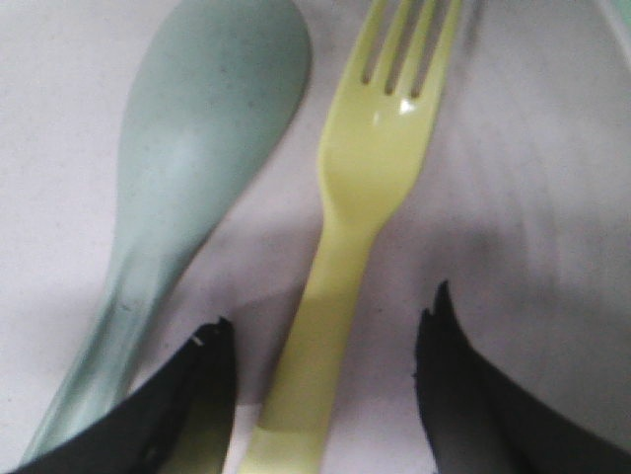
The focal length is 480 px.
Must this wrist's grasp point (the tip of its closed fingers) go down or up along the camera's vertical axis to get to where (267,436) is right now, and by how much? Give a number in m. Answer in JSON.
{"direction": "down", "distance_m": 0.022}

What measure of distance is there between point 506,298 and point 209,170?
8.0 cm

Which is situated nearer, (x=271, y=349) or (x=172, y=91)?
(x=172, y=91)

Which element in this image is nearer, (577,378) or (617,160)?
(617,160)

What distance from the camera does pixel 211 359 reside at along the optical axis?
96mm

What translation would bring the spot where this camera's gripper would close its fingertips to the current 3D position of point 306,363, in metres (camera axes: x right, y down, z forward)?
(-0.005, 0.002, 0.004)

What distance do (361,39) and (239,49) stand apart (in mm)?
29

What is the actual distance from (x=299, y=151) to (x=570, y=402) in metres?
0.096

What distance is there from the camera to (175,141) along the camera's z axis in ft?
0.350

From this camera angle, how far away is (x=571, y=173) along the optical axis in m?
0.112

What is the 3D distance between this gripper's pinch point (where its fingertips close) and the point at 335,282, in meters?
0.018

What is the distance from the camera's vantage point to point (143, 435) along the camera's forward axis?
7.1 cm

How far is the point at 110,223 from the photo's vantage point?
123 mm

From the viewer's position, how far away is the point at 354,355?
0.129 metres

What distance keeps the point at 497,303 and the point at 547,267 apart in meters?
0.015

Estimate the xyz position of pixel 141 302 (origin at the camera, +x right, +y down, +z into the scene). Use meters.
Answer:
(-0.041, 0.019, 0.118)

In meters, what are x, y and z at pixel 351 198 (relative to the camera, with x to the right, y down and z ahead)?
(0.010, -0.006, 0.118)

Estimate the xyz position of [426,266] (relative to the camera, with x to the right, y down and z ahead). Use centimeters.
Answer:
(2.9, 1.0, 12.5)

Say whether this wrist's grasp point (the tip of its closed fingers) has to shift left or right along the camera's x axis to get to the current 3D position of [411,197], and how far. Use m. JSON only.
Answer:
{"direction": "right", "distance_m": 0.022}

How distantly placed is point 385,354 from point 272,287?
35 millimetres

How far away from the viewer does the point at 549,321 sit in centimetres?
12.3

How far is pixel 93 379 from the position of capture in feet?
0.400

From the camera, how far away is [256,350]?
128 mm

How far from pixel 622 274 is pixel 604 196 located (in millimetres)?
19
